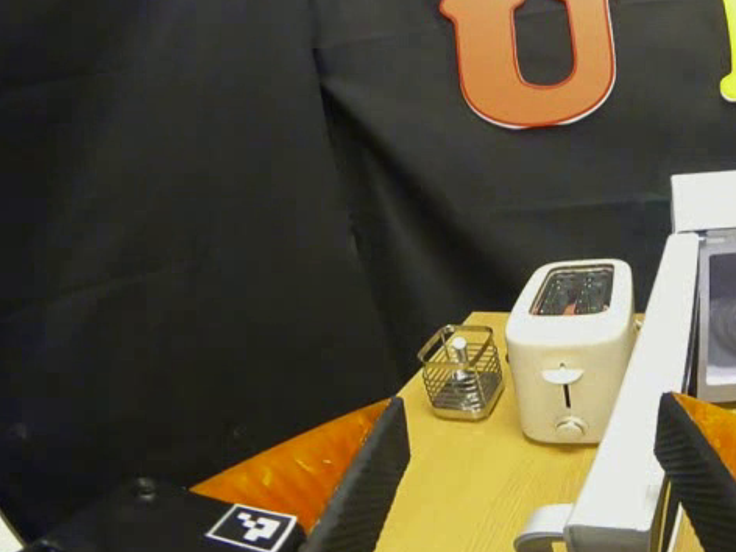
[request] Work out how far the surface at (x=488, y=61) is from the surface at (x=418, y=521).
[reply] ~75.0 centimetres
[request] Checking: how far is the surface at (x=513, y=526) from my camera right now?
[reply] I'd estimate 39.5 centimetres.
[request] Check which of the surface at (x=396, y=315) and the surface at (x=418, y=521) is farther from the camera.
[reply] The surface at (x=396, y=315), I'd say.
